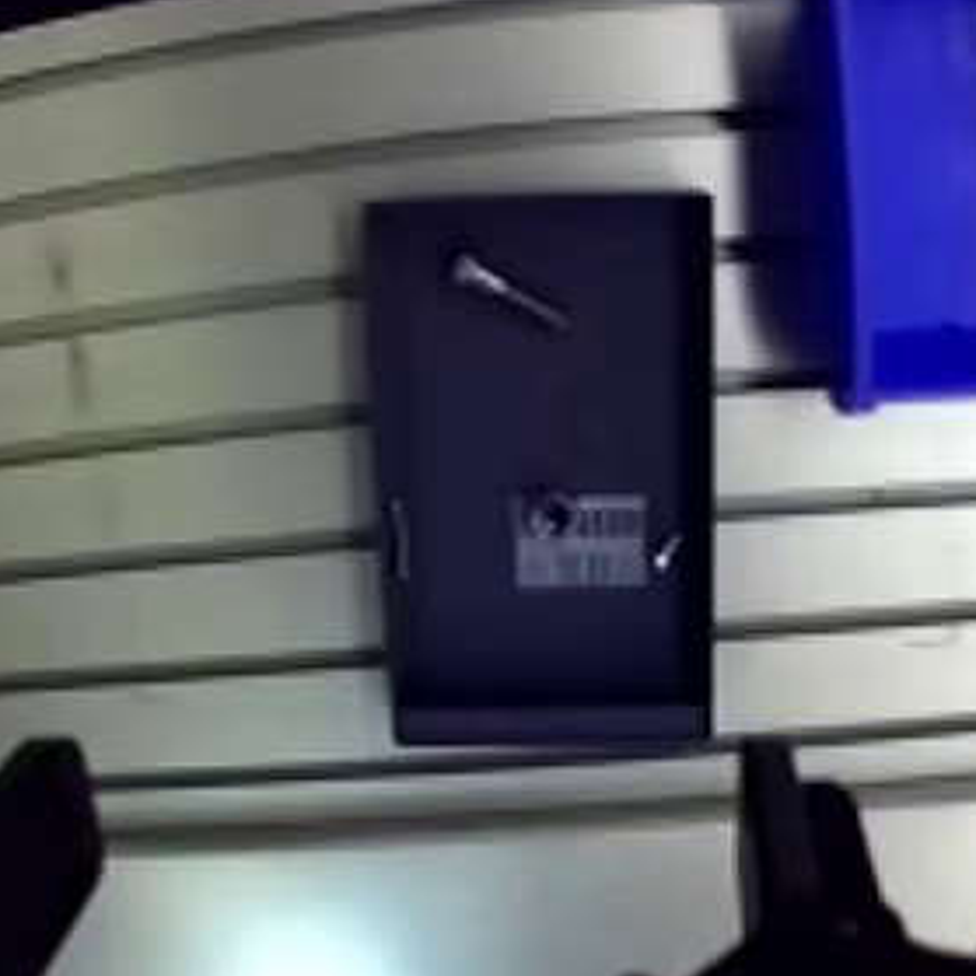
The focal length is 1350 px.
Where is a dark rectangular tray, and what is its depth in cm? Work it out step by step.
Location: (543, 421)
Edges: (538, 197), (538, 739)
Size in pixels = 739 - 197 = 542 px
Actual size ≈ 20.7 cm
Depth = focal length * actual size / size in pixels = 1350 * 20.7 / 542 = 51.6 cm
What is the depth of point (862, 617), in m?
0.54
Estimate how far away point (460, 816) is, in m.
0.56
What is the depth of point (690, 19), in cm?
46.3
